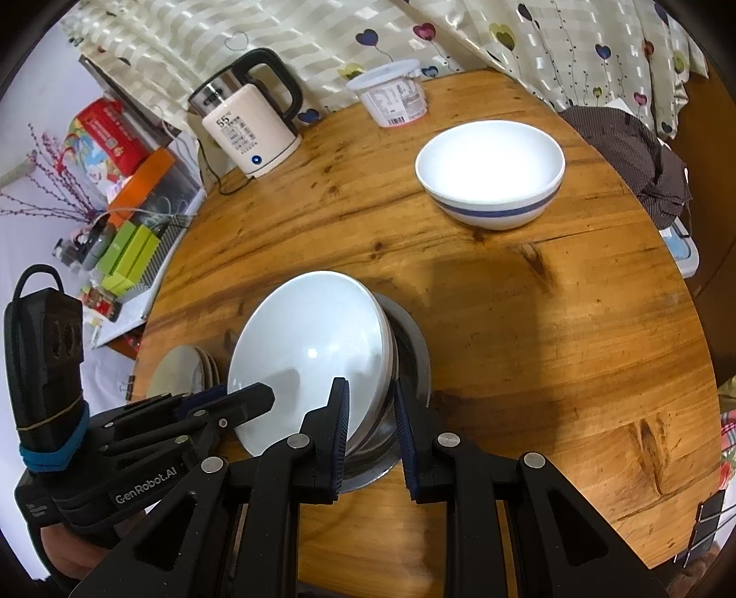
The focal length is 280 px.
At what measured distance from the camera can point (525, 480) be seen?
0.184 feet

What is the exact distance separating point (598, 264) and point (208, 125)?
611 mm

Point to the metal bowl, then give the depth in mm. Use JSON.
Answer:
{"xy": [410, 341], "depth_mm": 151}

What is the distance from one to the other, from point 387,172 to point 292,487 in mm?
326

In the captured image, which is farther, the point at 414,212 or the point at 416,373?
the point at 414,212

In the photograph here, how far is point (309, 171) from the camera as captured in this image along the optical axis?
0.397m

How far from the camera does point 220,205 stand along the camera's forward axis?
0.526 m

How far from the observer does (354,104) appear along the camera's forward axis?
19.88 inches

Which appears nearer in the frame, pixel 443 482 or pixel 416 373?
pixel 443 482

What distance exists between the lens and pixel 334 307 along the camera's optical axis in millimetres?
166

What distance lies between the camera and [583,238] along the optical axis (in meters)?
0.166

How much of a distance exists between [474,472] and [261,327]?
0.155 metres

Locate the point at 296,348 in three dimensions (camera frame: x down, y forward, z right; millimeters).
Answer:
(24, 181, -47)

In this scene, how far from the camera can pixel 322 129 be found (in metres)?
0.486

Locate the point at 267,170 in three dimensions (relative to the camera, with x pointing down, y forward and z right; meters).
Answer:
(-0.279, 0.484, -0.198)

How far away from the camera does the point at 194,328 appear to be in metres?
0.338

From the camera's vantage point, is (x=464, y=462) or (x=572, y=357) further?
(x=572, y=357)

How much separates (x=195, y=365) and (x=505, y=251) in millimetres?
302
